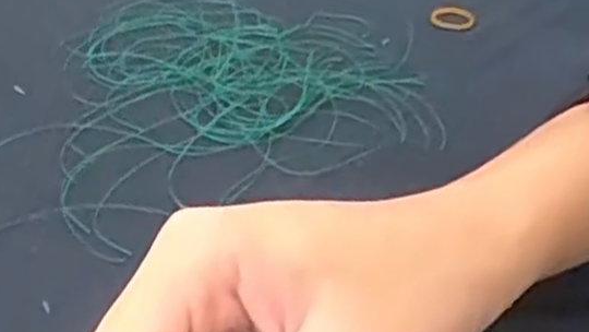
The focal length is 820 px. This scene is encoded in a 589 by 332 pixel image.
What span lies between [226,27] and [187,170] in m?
0.102

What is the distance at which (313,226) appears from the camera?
0.194 meters

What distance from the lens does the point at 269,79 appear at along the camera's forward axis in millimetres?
343

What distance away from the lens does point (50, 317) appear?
24.2cm

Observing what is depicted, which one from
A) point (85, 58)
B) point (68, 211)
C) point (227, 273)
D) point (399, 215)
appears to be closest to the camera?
point (227, 273)

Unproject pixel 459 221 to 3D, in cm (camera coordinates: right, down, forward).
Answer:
(3.9, 1.3, 20.6)

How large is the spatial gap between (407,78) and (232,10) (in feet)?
0.306

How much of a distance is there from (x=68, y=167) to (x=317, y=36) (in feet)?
0.448

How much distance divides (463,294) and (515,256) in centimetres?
2.1

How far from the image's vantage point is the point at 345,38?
14.93 inches

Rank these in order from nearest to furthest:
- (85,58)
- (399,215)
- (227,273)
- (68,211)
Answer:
(227,273) < (399,215) < (68,211) < (85,58)

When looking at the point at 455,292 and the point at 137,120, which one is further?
the point at 137,120

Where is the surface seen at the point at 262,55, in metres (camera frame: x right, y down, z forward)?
(-0.014, -0.049, 0.365)

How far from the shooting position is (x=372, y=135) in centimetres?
32.5

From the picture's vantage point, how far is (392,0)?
0.428 metres

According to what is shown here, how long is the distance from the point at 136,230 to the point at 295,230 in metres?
0.097

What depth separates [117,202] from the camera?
0.284 m

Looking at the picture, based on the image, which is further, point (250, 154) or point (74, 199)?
point (250, 154)

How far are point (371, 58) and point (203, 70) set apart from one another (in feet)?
0.245

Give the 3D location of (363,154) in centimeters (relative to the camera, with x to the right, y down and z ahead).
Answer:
(2.5, -0.5, 31.3)

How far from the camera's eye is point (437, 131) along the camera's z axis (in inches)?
13.00

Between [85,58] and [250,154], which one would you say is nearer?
[250,154]

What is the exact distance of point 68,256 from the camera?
261mm
